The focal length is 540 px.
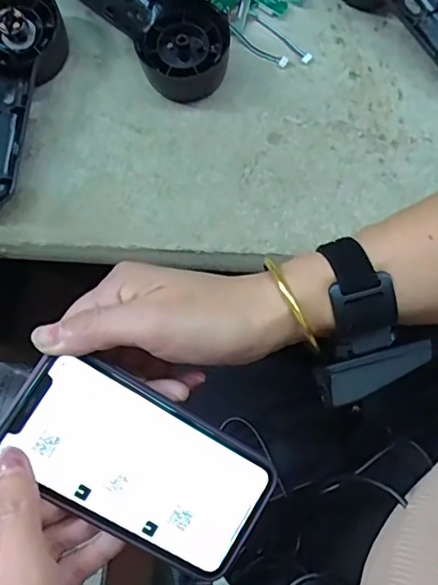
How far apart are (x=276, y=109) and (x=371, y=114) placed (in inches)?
2.60

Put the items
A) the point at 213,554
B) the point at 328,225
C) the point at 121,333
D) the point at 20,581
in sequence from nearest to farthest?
the point at 20,581, the point at 121,333, the point at 213,554, the point at 328,225

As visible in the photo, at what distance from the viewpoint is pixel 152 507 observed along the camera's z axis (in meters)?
0.30

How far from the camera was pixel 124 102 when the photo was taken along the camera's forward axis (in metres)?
0.38

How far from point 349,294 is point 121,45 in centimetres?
24.5

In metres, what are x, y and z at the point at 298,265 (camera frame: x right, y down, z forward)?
(0.044, -0.015, 0.300)

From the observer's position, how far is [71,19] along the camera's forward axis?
395 millimetres

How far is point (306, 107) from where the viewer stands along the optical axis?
37.5cm

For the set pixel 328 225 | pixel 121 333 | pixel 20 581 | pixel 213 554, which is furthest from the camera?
pixel 328 225

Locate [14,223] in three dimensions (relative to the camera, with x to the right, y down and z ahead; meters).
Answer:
(-0.134, -0.045, 0.364)

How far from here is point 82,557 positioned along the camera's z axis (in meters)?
0.30

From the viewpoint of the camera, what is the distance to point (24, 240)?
36.2 cm

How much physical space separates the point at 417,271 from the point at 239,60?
7.86 inches

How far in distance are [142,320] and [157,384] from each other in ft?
0.18

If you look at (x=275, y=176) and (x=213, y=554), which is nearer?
(x=213, y=554)

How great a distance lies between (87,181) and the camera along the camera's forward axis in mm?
369

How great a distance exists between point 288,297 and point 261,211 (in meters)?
0.09

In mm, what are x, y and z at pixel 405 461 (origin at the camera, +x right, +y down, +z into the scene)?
(128, 117, 366)

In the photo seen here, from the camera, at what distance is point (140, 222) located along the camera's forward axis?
1.184 feet

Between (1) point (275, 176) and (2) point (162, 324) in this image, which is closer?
(2) point (162, 324)

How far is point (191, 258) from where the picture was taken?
36.3 centimetres

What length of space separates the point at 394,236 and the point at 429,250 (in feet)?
0.07
